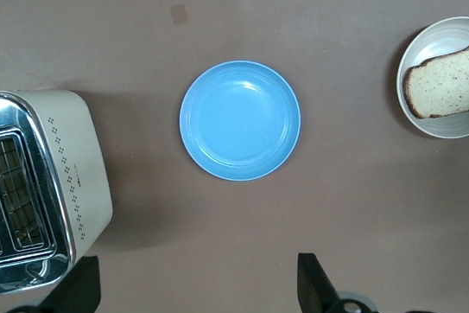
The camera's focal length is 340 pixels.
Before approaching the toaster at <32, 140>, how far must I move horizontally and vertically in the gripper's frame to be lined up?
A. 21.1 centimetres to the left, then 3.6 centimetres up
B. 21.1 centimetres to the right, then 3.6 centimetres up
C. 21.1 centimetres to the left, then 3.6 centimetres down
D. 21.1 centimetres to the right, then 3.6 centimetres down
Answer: A.
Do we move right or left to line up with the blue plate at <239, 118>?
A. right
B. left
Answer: A.
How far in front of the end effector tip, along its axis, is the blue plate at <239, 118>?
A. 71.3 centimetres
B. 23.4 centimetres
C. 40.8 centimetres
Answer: C.
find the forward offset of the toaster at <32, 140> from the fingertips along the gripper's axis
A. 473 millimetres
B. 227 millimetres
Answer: B.
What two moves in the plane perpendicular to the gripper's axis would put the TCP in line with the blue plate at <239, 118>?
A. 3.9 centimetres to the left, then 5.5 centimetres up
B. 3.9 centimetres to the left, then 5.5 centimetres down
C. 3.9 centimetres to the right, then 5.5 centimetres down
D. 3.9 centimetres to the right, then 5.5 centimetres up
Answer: D.
